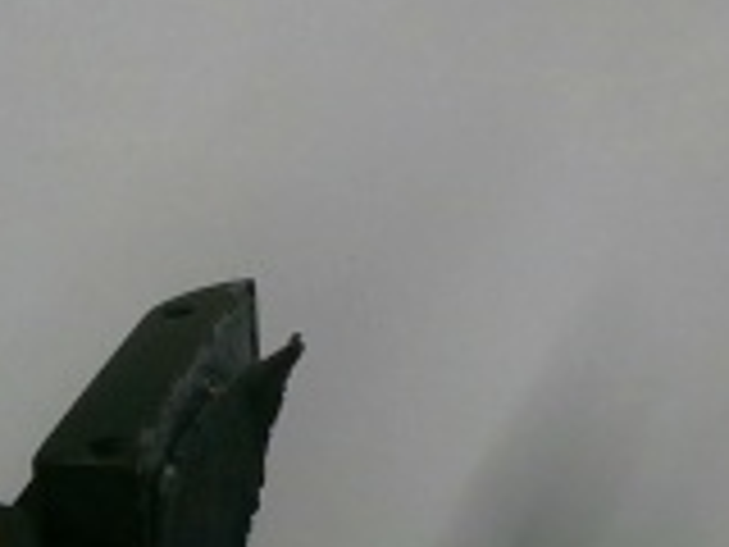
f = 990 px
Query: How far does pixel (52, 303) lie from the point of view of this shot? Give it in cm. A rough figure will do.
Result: Roughly 19 centimetres from the viewpoint.
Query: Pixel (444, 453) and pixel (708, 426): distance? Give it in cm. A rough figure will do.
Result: roughly 5 centimetres
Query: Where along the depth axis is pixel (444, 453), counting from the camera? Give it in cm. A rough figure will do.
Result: Roughly 17 centimetres from the viewpoint.
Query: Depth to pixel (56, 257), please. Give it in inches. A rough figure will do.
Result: About 8 inches.
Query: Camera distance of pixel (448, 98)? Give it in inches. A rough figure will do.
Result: About 8 inches from the camera.
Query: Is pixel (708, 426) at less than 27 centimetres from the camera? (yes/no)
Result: yes
